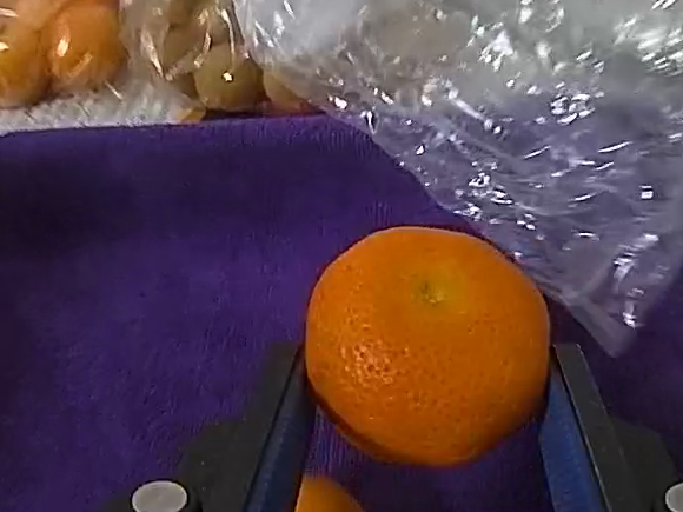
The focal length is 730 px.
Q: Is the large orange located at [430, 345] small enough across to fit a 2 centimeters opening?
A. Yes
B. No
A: B. No
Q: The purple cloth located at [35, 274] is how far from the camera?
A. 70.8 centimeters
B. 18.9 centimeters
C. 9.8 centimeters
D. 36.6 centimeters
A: B. 18.9 centimeters
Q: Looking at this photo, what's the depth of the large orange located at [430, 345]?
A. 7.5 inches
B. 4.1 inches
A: B. 4.1 inches
